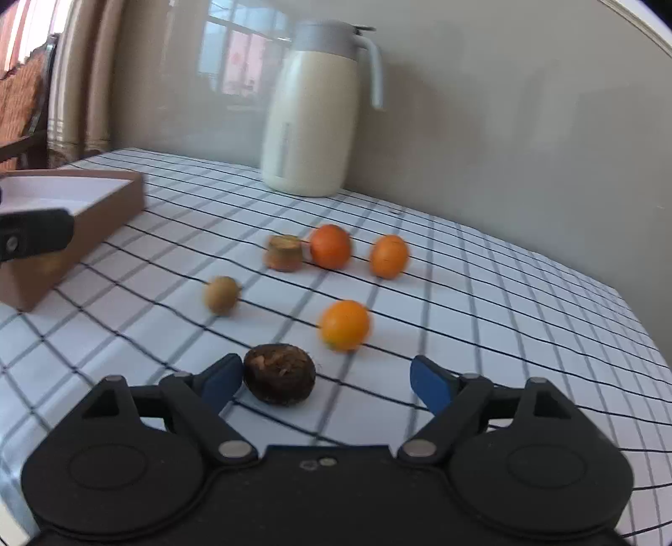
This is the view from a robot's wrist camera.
Estimate the distance from the camera to the point at (356, 60).
1: 19.3 cm 2: 36.3 cm
2: 36.3 cm
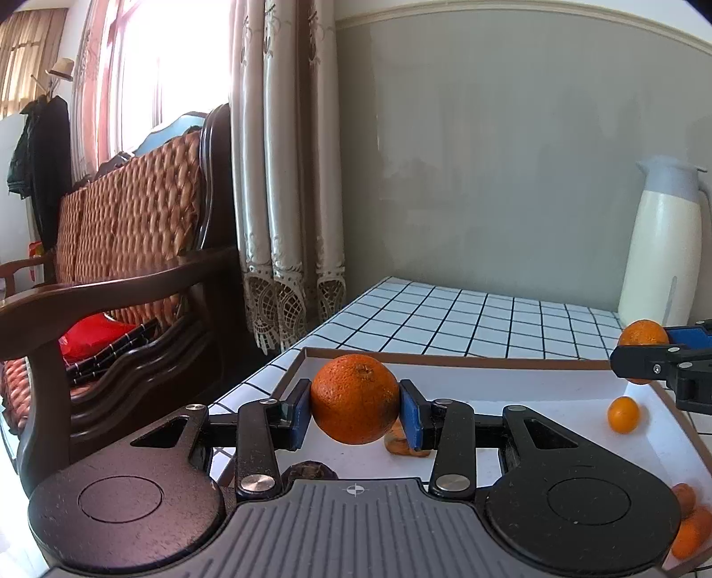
Estimate the distance from the camera to the point at (625, 273).
1: 43.4 cm 2: 20.8 cm 3: 10.0 cm
1: 43.4 cm
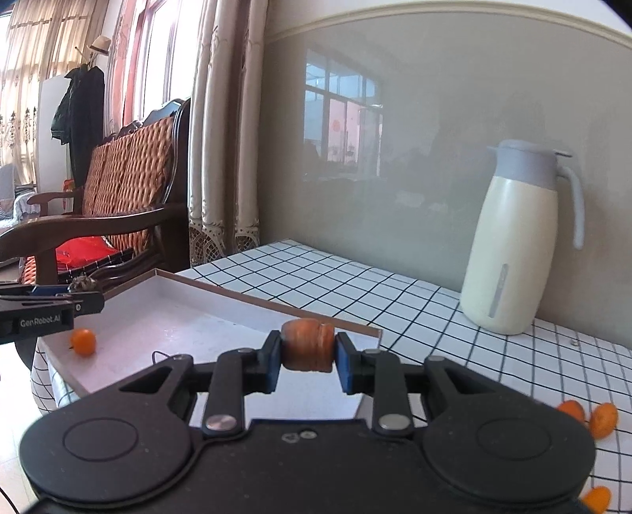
Estimate the distance from the camera to the point at (491, 242).
1: 72.4 cm 2: 34.6 cm 3: 16.5 cm
2: 34.6 cm
